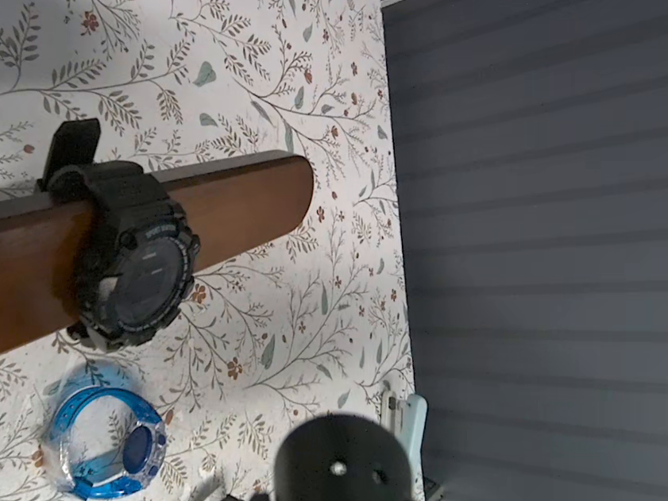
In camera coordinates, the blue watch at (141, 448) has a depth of 0.358m.
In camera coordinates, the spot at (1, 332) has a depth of 0.162m.
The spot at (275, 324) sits 0.528m from the camera.
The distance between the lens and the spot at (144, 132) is 0.400m.
